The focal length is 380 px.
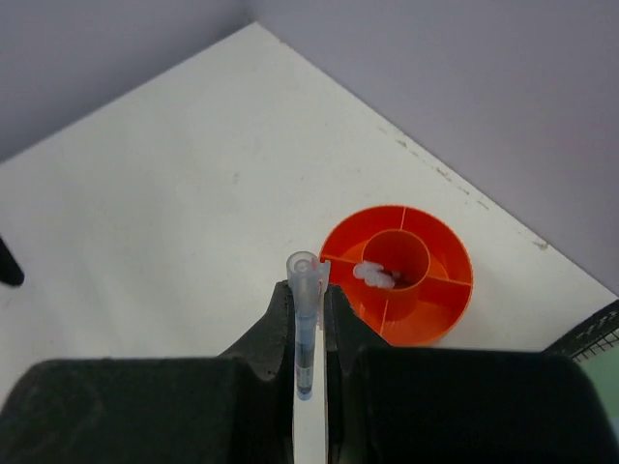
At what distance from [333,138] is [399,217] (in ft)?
0.737

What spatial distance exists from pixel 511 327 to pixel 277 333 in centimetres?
40.6

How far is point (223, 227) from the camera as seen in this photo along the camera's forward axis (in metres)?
0.520

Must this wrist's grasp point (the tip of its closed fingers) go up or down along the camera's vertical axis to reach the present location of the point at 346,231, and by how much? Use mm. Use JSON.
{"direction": "up", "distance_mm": 27}

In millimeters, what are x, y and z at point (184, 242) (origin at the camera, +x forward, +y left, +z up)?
(514, 176, -10)

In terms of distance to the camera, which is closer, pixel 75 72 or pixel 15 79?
pixel 15 79

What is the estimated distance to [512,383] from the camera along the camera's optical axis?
0.032 meters

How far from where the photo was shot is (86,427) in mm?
30

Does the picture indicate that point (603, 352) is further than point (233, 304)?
No

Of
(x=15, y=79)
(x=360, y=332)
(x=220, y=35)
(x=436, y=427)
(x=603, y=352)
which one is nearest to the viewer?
(x=436, y=427)

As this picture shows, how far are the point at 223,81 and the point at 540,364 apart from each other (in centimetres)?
71.4

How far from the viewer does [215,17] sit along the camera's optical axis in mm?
731

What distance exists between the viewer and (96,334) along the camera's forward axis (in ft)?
1.514

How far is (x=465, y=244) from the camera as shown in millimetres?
474

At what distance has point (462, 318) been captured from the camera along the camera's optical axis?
430 millimetres

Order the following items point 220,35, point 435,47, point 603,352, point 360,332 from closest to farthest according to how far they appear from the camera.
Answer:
point 360,332, point 603,352, point 435,47, point 220,35

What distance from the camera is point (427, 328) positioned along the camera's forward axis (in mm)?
403

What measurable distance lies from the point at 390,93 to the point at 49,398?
56.8 centimetres

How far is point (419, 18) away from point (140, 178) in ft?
1.445

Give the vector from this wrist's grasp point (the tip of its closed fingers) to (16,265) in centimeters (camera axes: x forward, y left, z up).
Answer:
(13.8, 22.5, 0.0)

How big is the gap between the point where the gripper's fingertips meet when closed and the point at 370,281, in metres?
0.171

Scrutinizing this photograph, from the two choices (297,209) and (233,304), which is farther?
(297,209)

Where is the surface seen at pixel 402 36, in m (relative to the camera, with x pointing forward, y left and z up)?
(0.460, -0.108, 0.242)

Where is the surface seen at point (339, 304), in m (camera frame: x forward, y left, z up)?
(0.118, -0.008, -0.022)

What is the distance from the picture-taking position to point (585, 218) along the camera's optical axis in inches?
15.72

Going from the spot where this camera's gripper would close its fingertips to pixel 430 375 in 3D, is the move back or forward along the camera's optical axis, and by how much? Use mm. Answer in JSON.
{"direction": "back", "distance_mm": 116}

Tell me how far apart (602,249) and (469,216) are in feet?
0.476
